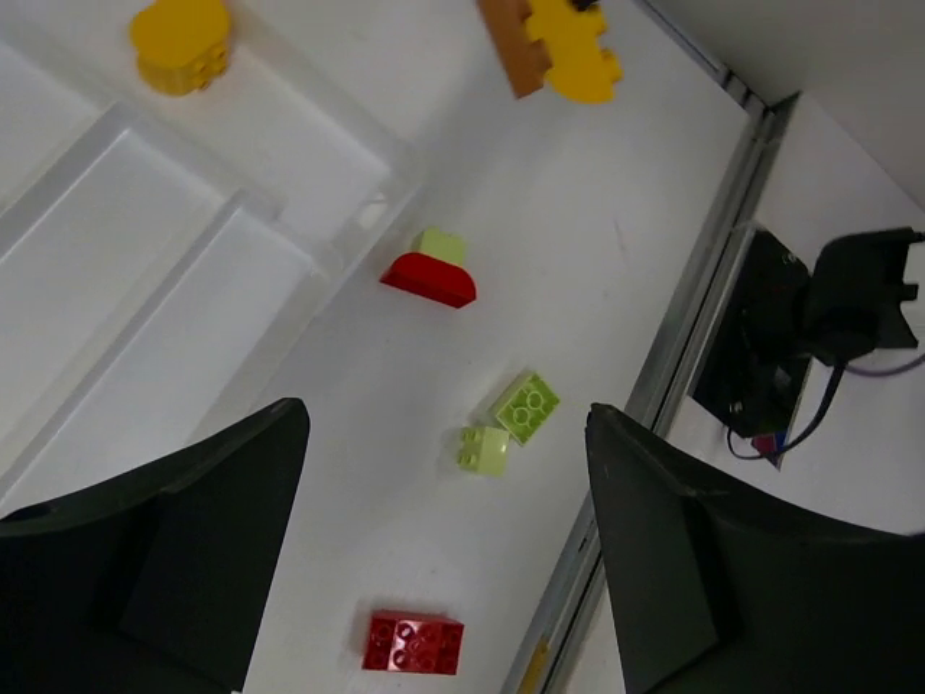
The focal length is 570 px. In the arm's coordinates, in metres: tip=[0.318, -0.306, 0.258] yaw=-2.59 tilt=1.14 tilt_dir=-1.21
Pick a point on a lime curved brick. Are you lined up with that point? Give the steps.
Lime curved brick: at (525, 405)
Where the gripper would land, going straight down: (315, 453)
Gap right in the picture ~ 0.145 m
Gap up in the picture ~ 0.037 m
Picture right, in the arm's axes = (cos(yaw), sin(yaw)) = (cos(-2.59), sin(-2.59)) = (-0.852, -0.524)
Picture up, in the arm's axes = (-sin(yaw), cos(yaw)) = (0.524, -0.852)
Move = gap right * picture right + gap up * picture up = 0.145 * (-0.852, -0.524) + 0.037 * (0.524, -0.852) = (-0.104, -0.108) m
New position = tip + move = (0.318, -0.306) + (-0.104, -0.108) = (0.214, -0.414) m
Distance to move = sqrt((-0.104)**2 + (-0.108)**2) = 0.150 m
Lined up (within 0.02 m)? 0.150 >= 0.02, so no
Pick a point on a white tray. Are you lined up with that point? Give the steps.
White tray: at (162, 282)
Where the gripper would land, going straight down: (315, 453)
Gap right in the picture ~ -0.099 m
Gap up in the picture ~ 0.099 m
Picture right, in the arm's axes = (cos(yaw), sin(yaw)) = (cos(-2.59), sin(-2.59)) = (-0.852, -0.524)
Picture up, in the arm's axes = (-sin(yaw), cos(yaw)) = (0.524, -0.852)
Move = gap right * picture right + gap up * picture up = -0.099 * (-0.852, -0.524) + 0.099 * (0.524, -0.852) = (0.136, -0.032) m
New position = tip + move = (0.318, -0.306) + (0.136, -0.032) = (0.454, -0.338) m
Distance to move = sqrt(0.136**2 + (-0.032)**2) = 0.140 m
Lined up (within 0.02 m)? 0.140 >= 0.02, so no
